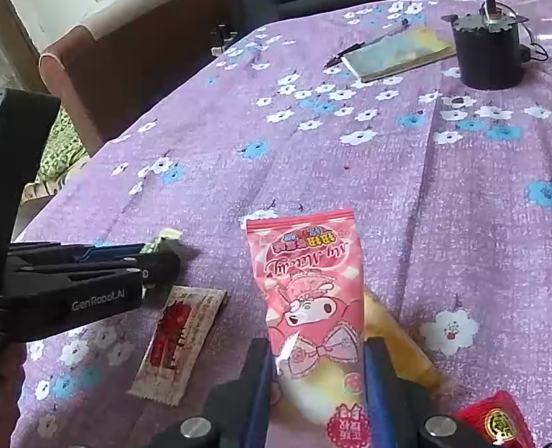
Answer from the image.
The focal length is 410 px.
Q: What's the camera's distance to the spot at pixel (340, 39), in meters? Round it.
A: It's about 0.49 meters away.
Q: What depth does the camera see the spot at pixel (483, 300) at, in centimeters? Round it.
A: 16 centimeters.
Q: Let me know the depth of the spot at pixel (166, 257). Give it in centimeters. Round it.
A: It's roughly 25 centimeters from the lens.
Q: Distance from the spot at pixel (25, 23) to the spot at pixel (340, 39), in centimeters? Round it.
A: Roughly 340 centimeters in a straight line.
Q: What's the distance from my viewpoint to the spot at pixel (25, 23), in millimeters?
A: 2614 millimeters from the camera.
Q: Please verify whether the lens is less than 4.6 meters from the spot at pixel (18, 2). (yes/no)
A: Yes.
